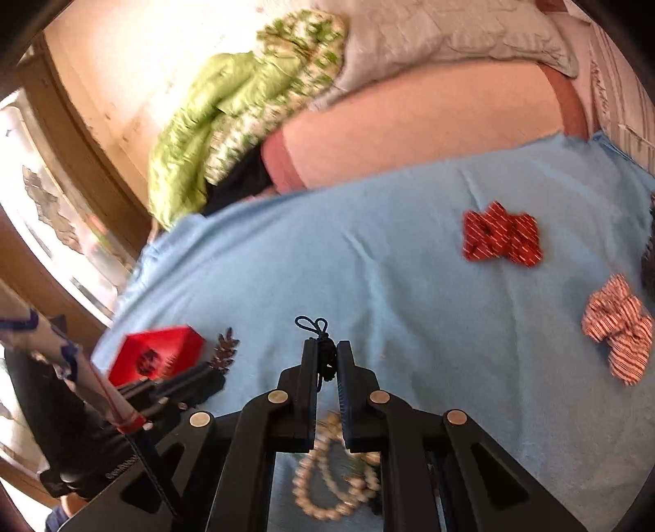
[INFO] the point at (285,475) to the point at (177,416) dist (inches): 4.2
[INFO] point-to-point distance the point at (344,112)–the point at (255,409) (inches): 21.2
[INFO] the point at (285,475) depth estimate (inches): 6.5
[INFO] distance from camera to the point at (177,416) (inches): 5.0
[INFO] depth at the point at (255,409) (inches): 2.8
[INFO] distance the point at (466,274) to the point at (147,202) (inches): 55.3
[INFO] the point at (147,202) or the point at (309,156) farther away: point at (147,202)
